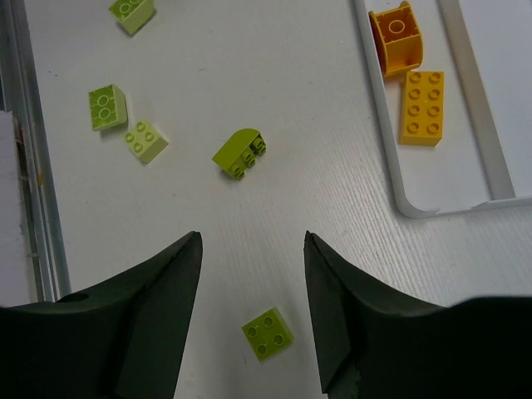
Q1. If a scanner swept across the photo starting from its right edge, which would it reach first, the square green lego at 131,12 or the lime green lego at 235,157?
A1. the lime green lego

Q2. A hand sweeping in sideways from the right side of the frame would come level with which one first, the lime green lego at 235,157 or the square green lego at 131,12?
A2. the lime green lego

